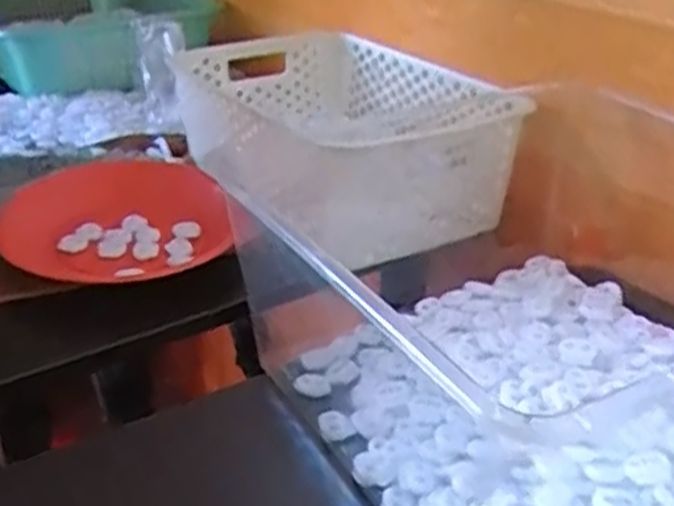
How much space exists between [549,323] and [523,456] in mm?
131

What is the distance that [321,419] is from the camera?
1.622 ft

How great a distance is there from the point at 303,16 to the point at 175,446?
2.550 ft

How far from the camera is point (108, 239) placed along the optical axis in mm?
698

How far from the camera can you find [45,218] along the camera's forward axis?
0.797 metres

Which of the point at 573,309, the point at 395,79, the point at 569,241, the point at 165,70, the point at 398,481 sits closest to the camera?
the point at 398,481

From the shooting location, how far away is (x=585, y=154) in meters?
0.609

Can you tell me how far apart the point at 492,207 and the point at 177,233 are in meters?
0.266

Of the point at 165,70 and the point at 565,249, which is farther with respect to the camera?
the point at 165,70

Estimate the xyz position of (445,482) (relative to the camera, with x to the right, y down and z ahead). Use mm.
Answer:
(56, 119, 436)

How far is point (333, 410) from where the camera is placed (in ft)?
1.648

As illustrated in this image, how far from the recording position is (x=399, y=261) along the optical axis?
69.4cm

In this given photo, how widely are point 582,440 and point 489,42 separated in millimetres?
767

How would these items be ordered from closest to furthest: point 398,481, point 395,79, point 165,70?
point 398,481, point 395,79, point 165,70

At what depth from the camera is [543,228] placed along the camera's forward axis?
0.658m

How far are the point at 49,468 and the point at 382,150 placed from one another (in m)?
0.340

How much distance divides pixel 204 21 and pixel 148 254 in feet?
2.170

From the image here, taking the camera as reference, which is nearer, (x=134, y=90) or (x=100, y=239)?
(x=100, y=239)

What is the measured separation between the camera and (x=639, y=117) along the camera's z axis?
1.940ft

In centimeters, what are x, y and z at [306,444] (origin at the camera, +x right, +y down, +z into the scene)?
(-1.8, 10.9, 47.6)

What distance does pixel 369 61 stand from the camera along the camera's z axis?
878 millimetres

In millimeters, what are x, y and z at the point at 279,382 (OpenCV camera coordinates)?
(-36, 81, 525)

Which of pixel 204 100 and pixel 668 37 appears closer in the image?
pixel 668 37
